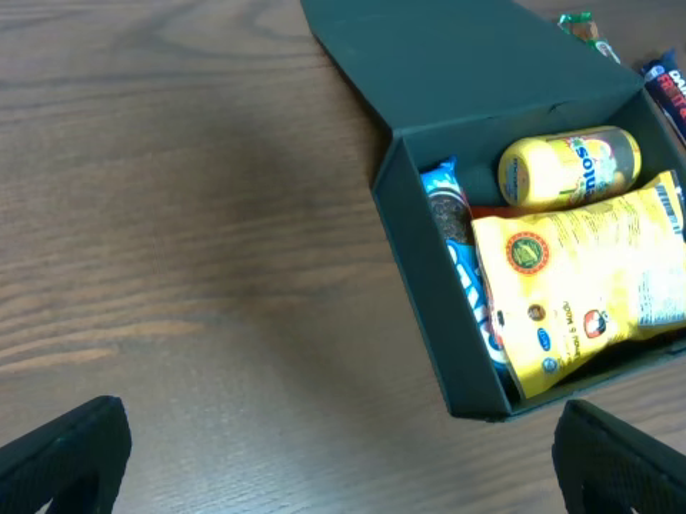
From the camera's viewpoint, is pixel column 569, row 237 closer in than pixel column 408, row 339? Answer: Yes
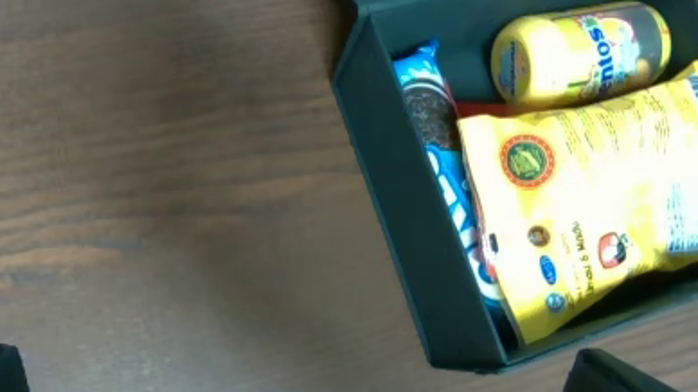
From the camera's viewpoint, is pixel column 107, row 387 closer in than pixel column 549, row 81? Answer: Yes
